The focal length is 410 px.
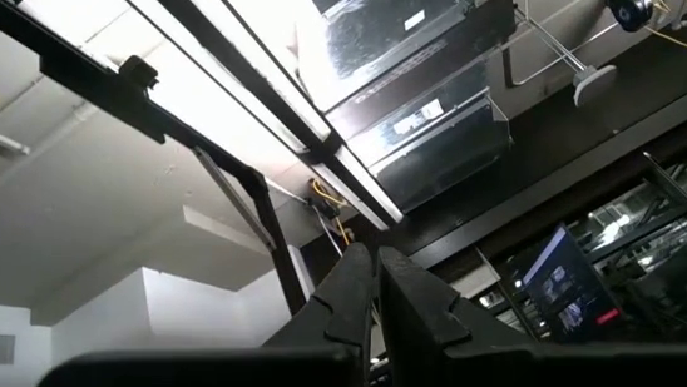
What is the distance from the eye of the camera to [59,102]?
2.09 metres

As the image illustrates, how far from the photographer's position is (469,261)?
11.492 ft

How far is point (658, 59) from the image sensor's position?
11.051 feet

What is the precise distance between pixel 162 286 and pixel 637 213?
156.69 inches

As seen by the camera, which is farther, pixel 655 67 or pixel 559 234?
pixel 655 67

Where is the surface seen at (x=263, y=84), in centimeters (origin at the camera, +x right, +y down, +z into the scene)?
(-28.9, -39.6, 147.2)

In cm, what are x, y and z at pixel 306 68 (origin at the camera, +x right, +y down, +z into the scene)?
(-19.6, -66.3, 214.8)

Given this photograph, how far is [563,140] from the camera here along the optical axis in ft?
11.31

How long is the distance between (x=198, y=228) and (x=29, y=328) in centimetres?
160.9

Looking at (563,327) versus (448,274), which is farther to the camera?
(448,274)

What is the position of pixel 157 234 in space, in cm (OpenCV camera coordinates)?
(-146.0, 32.4, 317.4)

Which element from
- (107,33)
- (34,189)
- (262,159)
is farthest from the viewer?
(262,159)

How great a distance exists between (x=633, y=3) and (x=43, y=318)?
5228 mm

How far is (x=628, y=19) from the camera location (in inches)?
116.13

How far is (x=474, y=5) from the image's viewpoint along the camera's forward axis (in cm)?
214.5

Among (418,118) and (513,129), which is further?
(513,129)

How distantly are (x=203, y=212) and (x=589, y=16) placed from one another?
3441mm

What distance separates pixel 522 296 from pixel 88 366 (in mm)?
3766

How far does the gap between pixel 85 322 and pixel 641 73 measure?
5053 millimetres

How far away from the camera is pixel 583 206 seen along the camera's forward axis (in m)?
3.38

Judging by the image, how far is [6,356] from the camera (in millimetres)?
2990

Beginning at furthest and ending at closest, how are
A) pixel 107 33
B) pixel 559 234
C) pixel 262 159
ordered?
pixel 262 159 > pixel 107 33 > pixel 559 234

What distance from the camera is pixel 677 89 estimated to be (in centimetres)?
326.9
